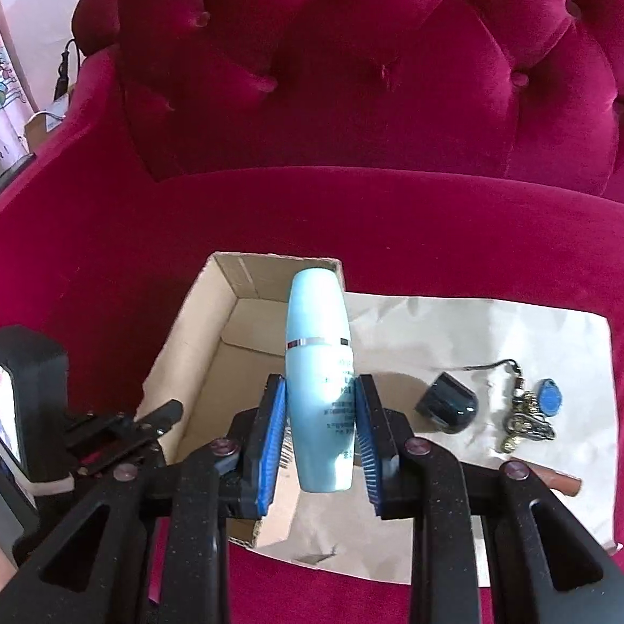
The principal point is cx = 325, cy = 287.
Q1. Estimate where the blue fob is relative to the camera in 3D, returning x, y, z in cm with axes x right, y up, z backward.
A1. (18.9, -8.5, -21.8)

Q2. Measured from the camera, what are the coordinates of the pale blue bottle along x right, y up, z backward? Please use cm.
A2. (-0.1, -1.9, -11.0)

